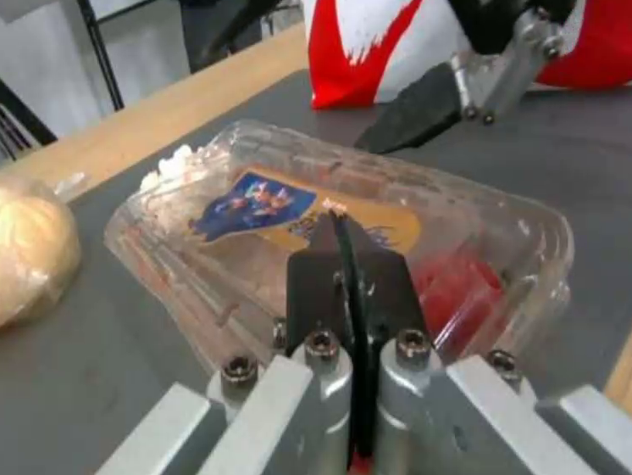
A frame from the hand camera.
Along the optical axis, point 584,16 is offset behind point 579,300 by 8.9 cm.
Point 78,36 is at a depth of 243.7 cm.
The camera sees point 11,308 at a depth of 21.1 cm.
